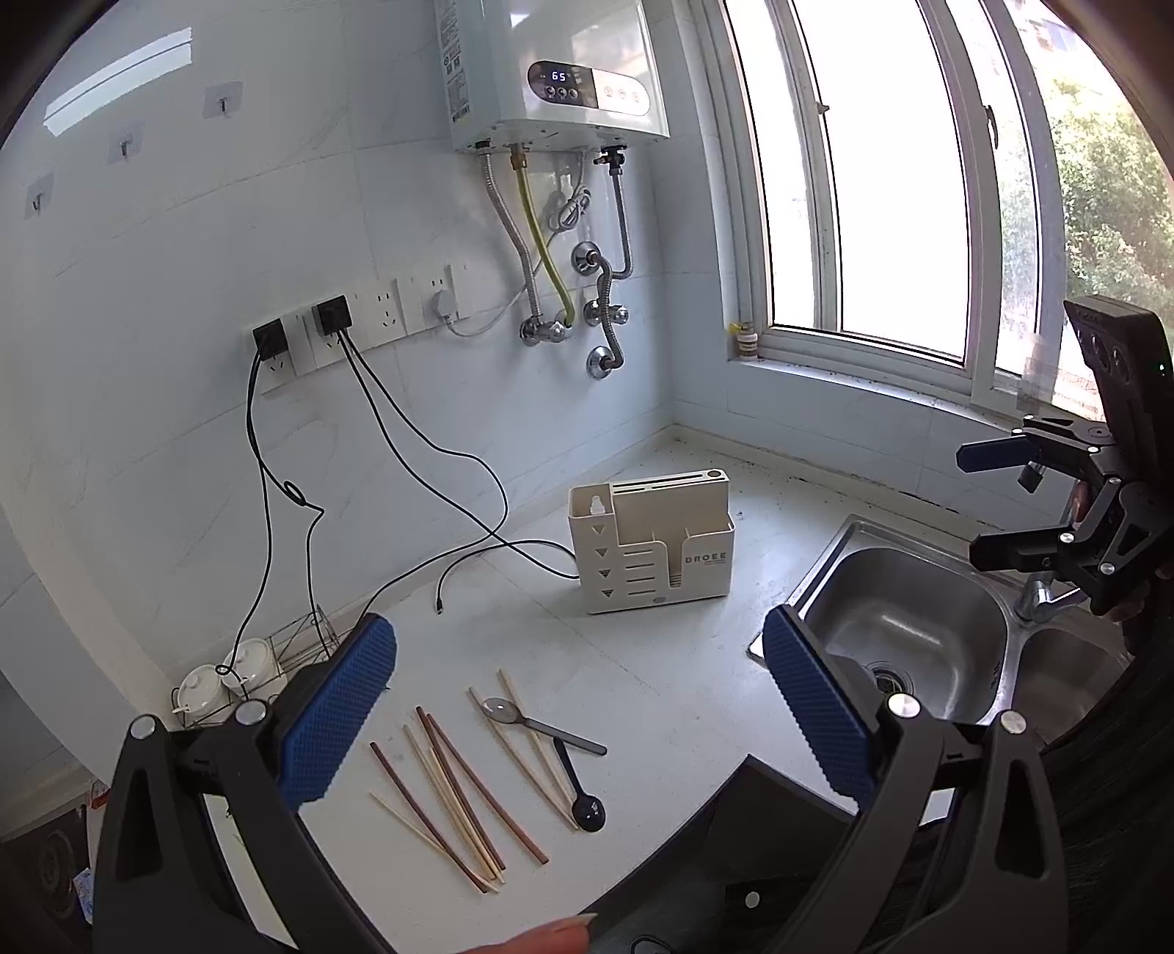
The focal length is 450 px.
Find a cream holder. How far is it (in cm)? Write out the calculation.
Location: (654, 543)
Edges: (575, 552), (734, 531)
Apparent size = √((734 − 575)² + (552 − 531)²) = 160 px
Real size ≈ 20.8 cm
Distance = focal length × real size ÷ apparent size = 450 × 20.8 ÷ 160 = 58.5 cm
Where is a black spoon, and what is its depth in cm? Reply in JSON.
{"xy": [583, 802], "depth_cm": 38.4}
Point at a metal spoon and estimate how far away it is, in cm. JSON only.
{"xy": [540, 725], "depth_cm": 47.9}
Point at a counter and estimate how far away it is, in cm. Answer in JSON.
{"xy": [661, 683], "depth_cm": 51.3}
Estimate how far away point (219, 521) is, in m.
0.48
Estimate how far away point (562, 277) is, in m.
0.74
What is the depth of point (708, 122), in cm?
64.6
